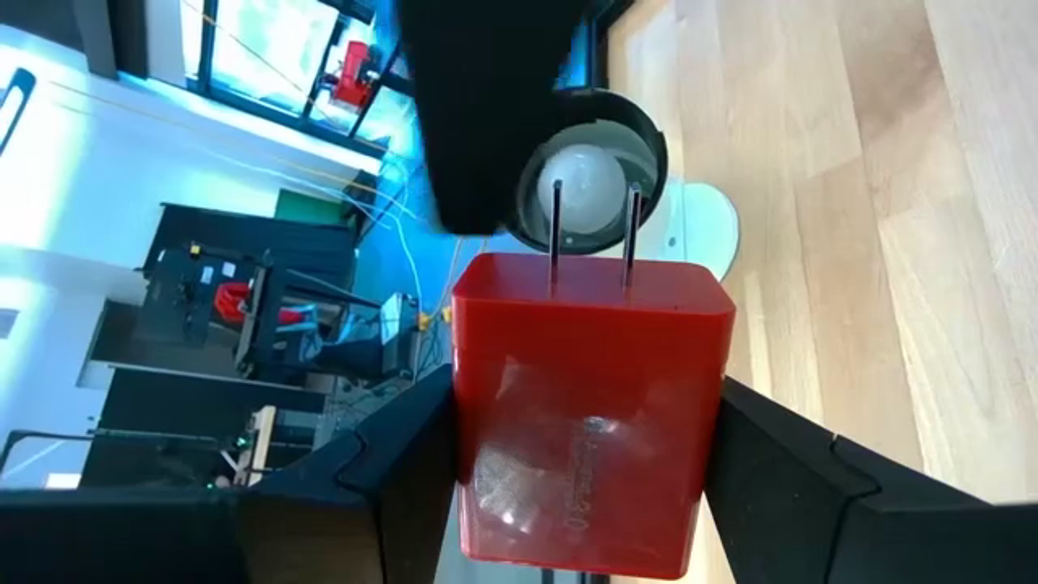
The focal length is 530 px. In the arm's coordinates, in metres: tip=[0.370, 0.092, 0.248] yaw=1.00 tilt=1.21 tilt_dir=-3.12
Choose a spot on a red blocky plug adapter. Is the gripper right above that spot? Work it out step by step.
Red blocky plug adapter: pixel (584, 412)
Going straight down, the gripper lands at: (1033, 504)
Error right in the image ~ 0.014 m (measured parallel to the ground, though from here the point appears left of the landing spot)
Error up in the image ~ -0.011 m (measured parallel to the ground, though from here the point appears above the landing spot)
Image right, in the arm's axes = (cos(yaw), sin(yaw)) = (cos(1.00), sin(1.00)) = (0.540, 0.841)
Image up, in the arm's axes = (-sin(yaw), cos(yaw)) = (-0.841, 0.540)
Move = error right * image right + error up * image up = 0.014 * (0.540, 0.841) + (-0.011) * (-0.841, 0.540) = (0.017, 0.006) m
Goal = tip + move = (0.370, 0.092) + (0.017, 0.006) = (0.387, 0.098) m
Length of the move = sqrt(0.017**2 + 0.006**2) = 0.018 m
Lined up (within 0.02 m)? 0.018 < 0.02, so yes
